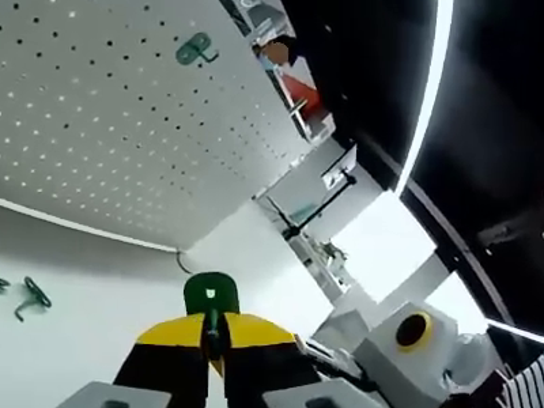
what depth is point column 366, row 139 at 4.591 metres
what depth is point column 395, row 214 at 5.195 metres
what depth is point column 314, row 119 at 4.667 metres
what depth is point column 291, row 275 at 1.481 metres
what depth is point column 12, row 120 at 0.196 metres
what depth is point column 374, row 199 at 5.350 metres
